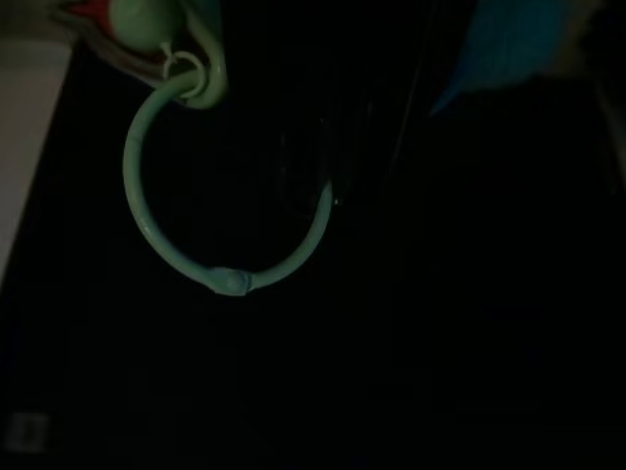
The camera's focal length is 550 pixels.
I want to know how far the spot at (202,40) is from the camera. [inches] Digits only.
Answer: 3.7
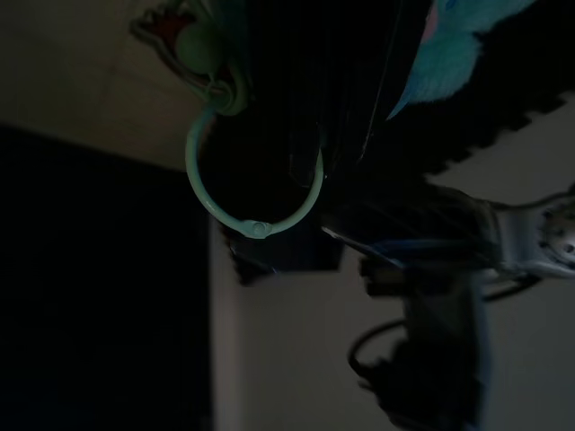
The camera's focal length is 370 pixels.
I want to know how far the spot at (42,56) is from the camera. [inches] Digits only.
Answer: 33.3
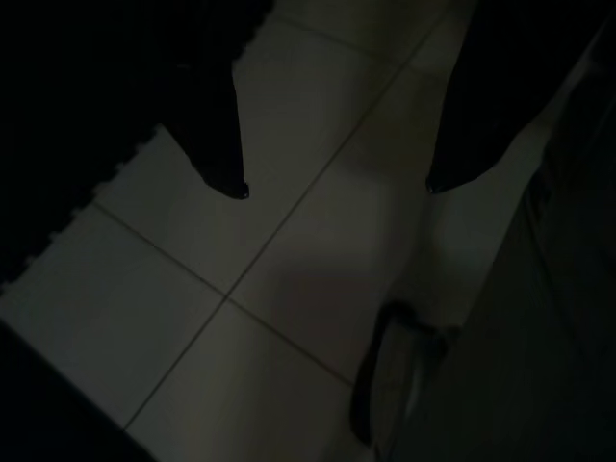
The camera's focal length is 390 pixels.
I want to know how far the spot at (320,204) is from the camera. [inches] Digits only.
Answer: 23.9
